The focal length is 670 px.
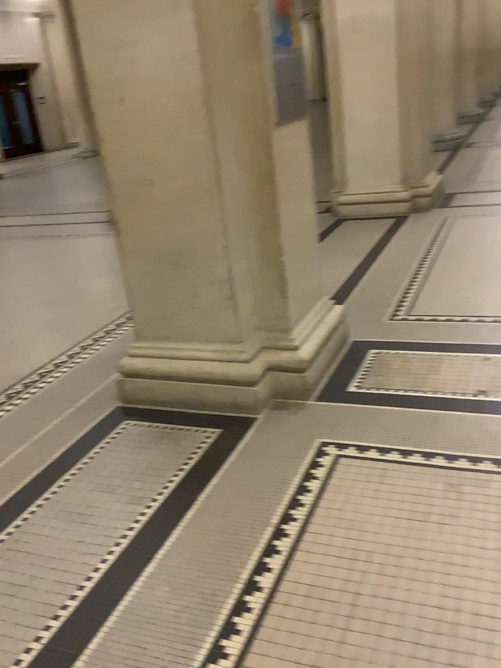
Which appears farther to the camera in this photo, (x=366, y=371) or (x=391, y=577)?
(x=366, y=371)

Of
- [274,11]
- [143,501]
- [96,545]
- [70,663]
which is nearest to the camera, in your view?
[70,663]

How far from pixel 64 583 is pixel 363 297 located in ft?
8.78

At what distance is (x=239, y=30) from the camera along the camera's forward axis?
8.53 feet

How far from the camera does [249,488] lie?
239 centimetres

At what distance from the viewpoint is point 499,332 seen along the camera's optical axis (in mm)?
3415

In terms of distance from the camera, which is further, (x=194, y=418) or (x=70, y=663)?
(x=194, y=418)

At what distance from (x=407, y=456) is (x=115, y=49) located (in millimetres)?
1921

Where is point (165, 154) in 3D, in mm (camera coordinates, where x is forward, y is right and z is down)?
(2712, -341, -725)

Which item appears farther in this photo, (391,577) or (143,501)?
(143,501)

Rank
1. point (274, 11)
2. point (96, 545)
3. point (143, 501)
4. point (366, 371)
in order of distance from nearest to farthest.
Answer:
1. point (96, 545)
2. point (143, 501)
3. point (274, 11)
4. point (366, 371)

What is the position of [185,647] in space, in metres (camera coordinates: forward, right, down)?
(1.73, -0.17, 0.80)

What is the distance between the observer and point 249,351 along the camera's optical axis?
298 centimetres

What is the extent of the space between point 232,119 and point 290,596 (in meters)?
1.81

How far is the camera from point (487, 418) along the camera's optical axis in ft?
8.67

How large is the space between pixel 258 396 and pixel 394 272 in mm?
2039

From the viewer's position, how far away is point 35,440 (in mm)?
2906

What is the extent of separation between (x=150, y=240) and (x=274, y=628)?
169 centimetres

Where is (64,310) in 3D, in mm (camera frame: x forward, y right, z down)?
(4658, -1285, -163)

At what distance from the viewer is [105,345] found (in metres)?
3.92

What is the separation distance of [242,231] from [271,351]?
545 mm

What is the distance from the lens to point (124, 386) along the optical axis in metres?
3.13

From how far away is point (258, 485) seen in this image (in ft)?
7.89
